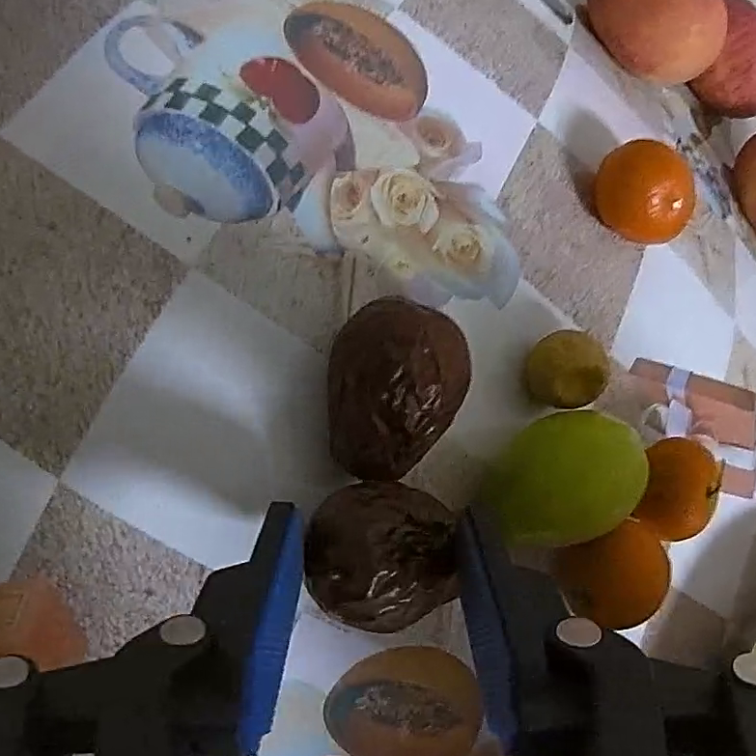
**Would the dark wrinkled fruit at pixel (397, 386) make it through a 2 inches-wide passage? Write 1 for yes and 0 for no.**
1

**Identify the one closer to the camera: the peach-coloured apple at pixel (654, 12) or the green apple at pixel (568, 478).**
The green apple

